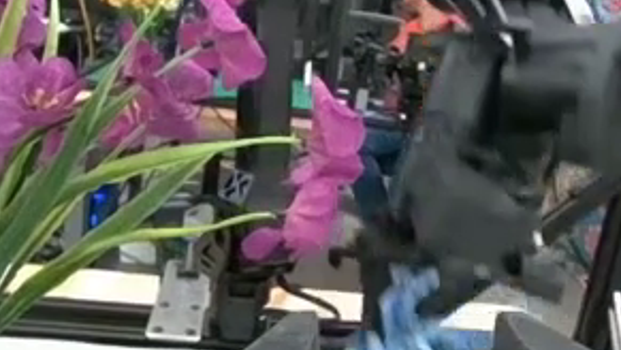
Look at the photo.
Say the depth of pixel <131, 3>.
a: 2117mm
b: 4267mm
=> a
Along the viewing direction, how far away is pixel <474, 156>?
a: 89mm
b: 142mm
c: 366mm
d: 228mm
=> c
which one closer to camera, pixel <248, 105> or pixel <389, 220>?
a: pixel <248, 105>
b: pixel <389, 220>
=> b
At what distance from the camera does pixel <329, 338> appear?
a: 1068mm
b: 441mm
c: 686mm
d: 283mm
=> c
